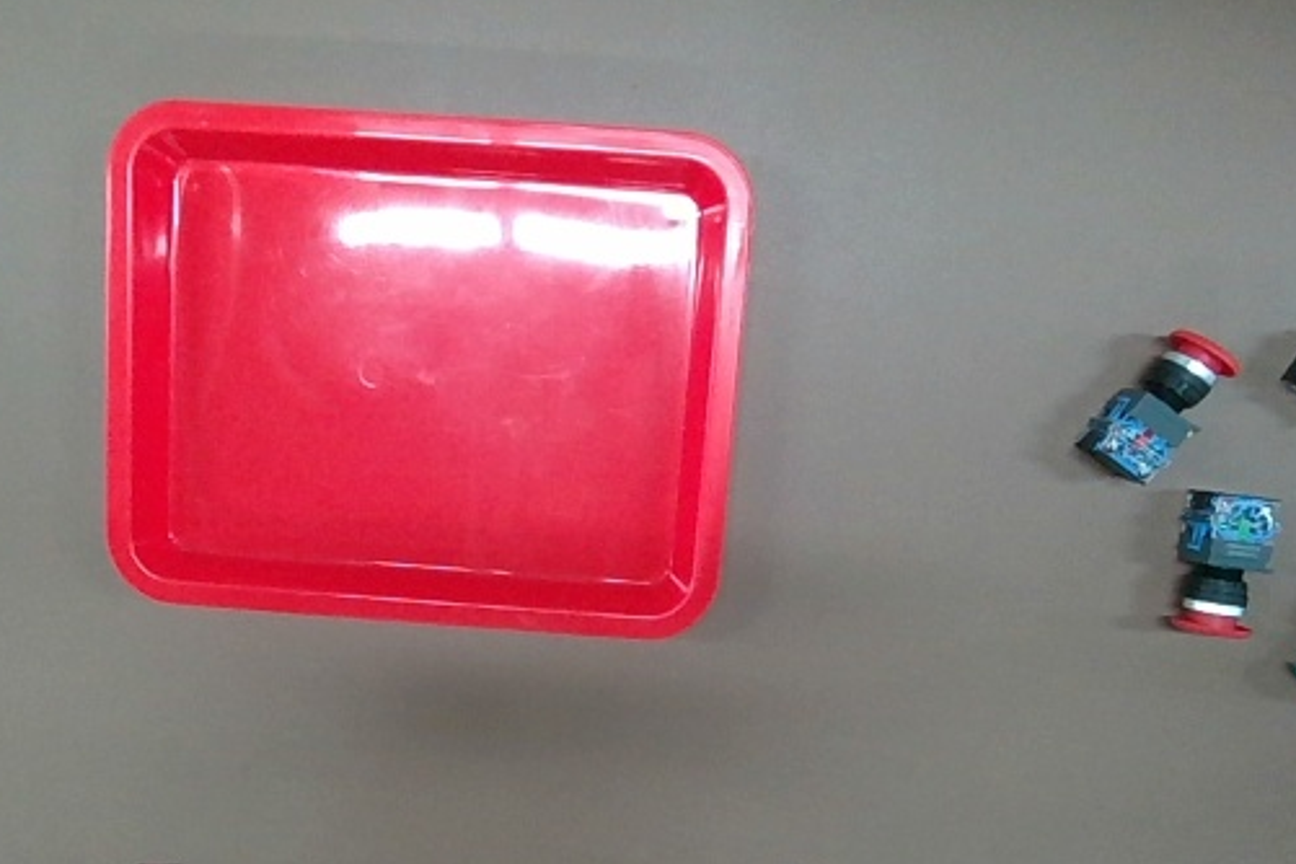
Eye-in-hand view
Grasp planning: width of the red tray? 32.9 cm
